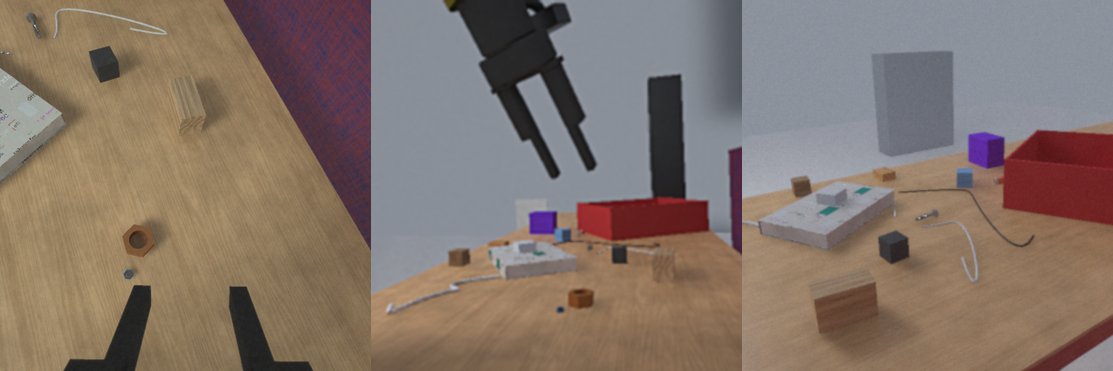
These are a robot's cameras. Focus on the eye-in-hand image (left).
How far should the end effector advance along its axis to be level with the nut at pixel x=125, y=272? (in cm) 15.5 cm.
Within 5 cm, is the end effector aimed at the nut at pixel x=125, y=272? No.
Distance the end effector must still advance to draw level with the block at pixel x=185, y=105? (in cm) 23.2 cm.
L/R offset to the block at pixel x=185, y=105 from the tips? (in cm) Left by 0.7 cm.
